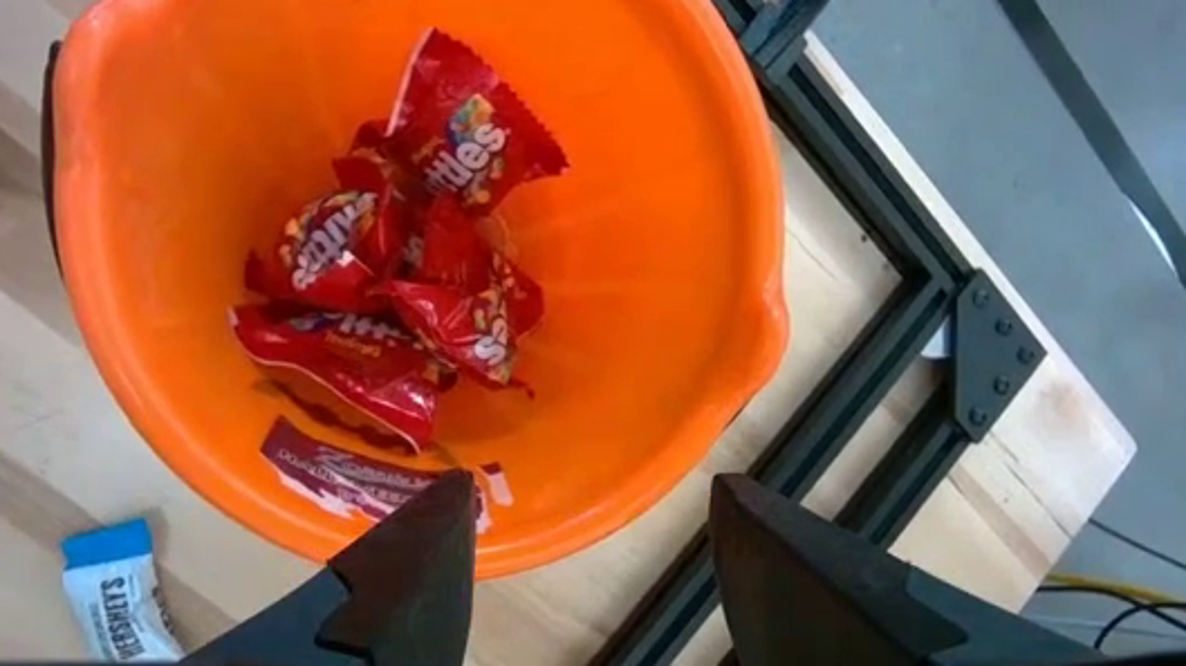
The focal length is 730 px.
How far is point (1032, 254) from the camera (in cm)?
143.2
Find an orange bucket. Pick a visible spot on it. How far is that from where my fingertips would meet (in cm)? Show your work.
Where the fingertips would meet: pixel (614, 514), depth ≈ 10.9 cm
Orange bucket: pixel (729, 238), depth ≈ 19.6 cm
Forward = object depth - fingertip depth = 19.6 - 10.9 = 8.7 cm
Right of the fingertips ≈ 3.9 cm
Down from the fingertips ≈ -5.9 cm
Straight-line distance = √(forward² + right² + down²) = √(8.7² + 3.9² + (-5.9)²) = 11.2 cm
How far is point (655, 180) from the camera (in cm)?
21.9
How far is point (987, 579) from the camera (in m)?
0.388
